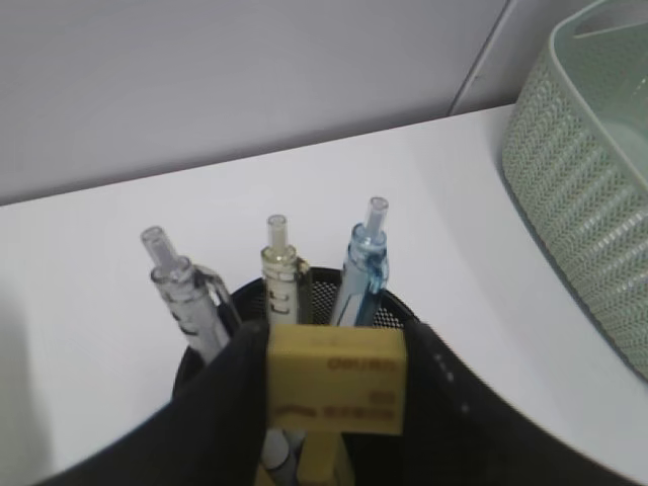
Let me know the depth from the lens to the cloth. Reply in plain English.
No cloth in view, so I can't say.
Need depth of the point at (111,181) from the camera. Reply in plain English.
Looking through the camera, the point at (111,181) is about 28.6 cm away.
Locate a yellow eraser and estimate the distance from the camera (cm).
(336,380), 10.5 cm
